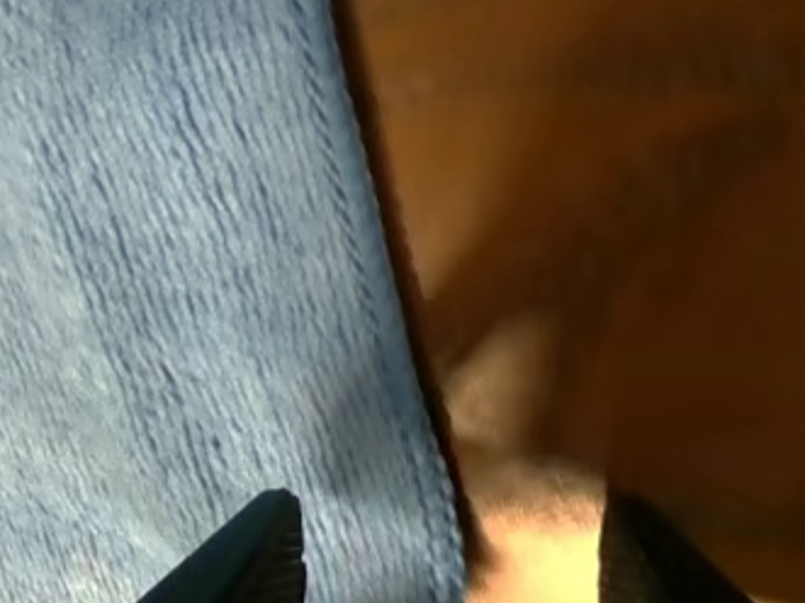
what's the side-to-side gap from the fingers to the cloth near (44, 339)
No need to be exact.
left: 2 in
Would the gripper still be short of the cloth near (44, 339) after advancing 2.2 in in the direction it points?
no
